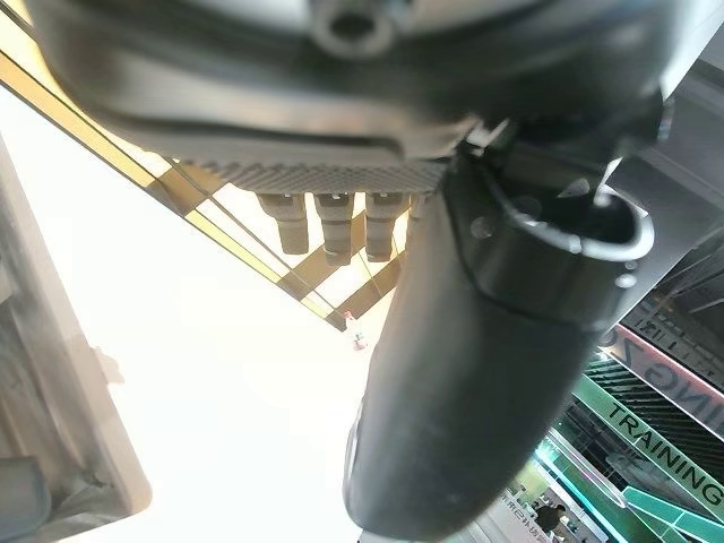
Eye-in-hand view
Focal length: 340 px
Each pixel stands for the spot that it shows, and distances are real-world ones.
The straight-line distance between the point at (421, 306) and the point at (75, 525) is 6.9 in.
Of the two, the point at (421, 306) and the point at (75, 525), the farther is the point at (75, 525).
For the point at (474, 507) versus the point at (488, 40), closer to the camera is the point at (488, 40).
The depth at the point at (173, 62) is 1.7 in.
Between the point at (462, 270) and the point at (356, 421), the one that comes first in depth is the point at (462, 270).
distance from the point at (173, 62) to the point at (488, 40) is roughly 1.5 in
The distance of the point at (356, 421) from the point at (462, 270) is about 2.2 in.
